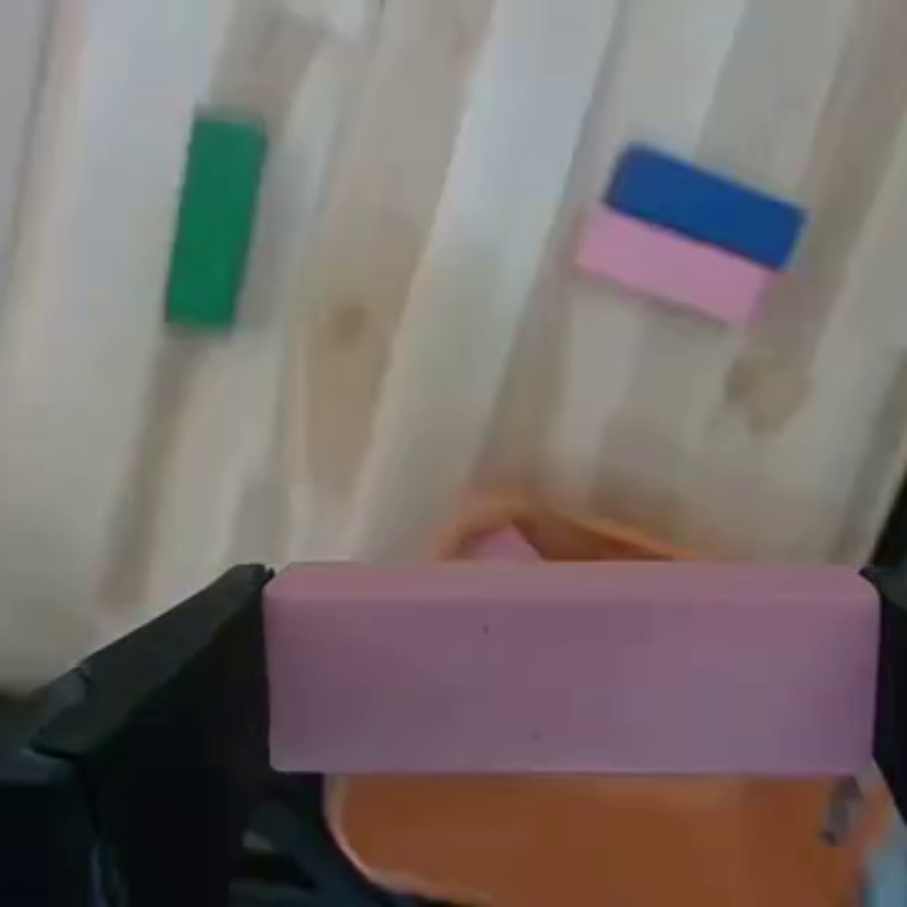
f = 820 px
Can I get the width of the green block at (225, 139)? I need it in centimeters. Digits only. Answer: 2.3
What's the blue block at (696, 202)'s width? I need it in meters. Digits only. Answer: 0.025
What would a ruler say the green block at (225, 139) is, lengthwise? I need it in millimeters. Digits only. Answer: 71
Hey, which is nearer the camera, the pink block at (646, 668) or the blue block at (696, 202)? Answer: pink block
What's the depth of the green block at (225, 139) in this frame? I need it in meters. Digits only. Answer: 0.277
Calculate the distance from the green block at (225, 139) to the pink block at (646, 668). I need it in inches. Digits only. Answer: 9.8
